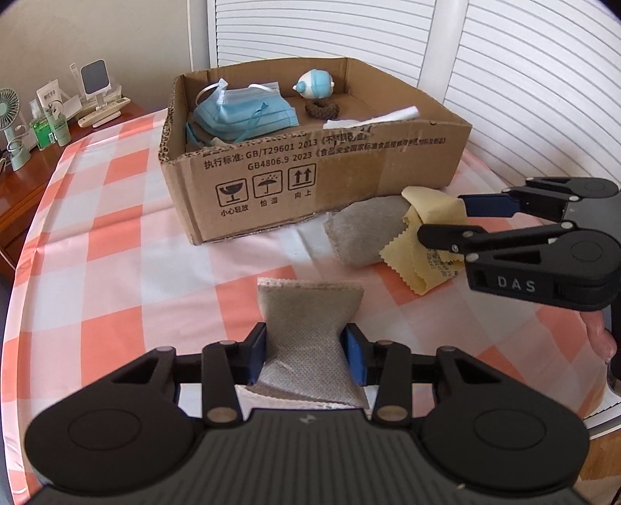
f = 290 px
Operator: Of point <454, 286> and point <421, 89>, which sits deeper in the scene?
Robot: point <421, 89>
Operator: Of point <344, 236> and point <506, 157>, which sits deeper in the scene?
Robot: point <506, 157>
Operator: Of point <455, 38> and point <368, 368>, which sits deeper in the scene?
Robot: point <455, 38>
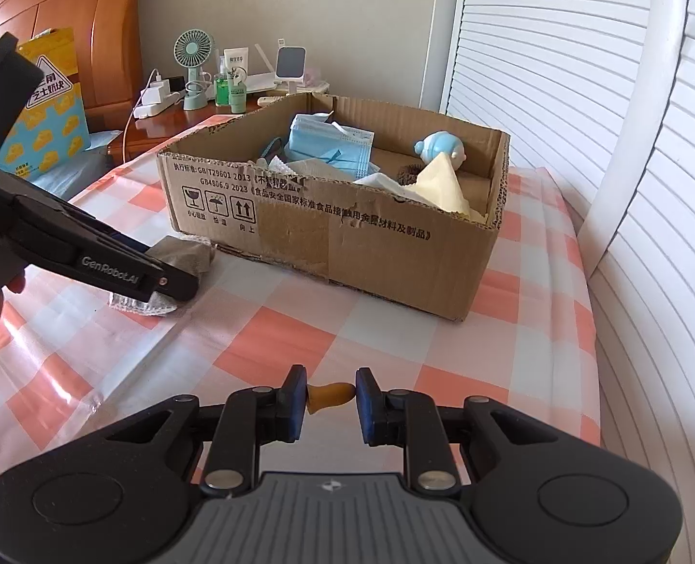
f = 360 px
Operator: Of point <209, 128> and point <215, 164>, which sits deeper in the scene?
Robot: point <209, 128>
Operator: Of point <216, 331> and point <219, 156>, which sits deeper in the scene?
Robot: point <219, 156>
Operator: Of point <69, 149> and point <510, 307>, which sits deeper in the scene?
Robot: point <69, 149>
